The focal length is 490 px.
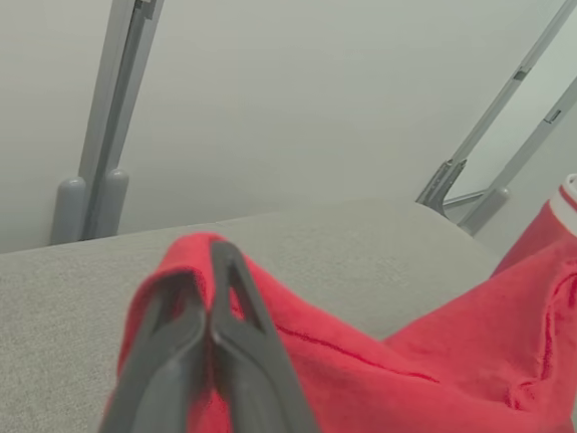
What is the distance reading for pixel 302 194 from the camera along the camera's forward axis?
43.10 inches

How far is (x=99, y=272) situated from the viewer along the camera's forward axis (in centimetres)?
38.7

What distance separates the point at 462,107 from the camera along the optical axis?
1258 mm

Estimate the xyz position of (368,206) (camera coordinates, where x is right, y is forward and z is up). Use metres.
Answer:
(0.107, 0.713, 0.014)

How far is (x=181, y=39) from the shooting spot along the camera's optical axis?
62.2cm

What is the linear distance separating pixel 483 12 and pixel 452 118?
295 mm

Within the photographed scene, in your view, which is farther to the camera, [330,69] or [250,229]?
[330,69]

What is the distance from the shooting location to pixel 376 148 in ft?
3.754

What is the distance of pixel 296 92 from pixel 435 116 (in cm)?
48.8

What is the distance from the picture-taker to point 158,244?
44.6cm

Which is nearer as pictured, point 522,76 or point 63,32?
point 63,32

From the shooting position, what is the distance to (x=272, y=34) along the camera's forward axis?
2.334 feet

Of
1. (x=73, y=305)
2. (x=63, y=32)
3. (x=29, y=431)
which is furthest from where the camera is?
(x=63, y=32)

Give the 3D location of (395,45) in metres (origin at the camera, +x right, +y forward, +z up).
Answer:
(0.189, 0.911, 0.306)

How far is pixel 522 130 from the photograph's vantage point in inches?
50.89

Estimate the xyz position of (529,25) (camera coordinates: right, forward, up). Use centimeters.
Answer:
(53.3, 116.6, 42.8)

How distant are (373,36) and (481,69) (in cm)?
42.9

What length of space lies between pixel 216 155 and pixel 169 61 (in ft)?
0.725

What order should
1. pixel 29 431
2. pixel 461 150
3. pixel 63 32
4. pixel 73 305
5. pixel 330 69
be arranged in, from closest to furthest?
pixel 29 431 < pixel 73 305 < pixel 63 32 < pixel 330 69 < pixel 461 150

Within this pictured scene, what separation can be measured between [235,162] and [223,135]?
0.269ft

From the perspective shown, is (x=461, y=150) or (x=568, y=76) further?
(x=461, y=150)

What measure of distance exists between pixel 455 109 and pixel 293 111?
537 mm

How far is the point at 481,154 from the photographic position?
4.512 ft
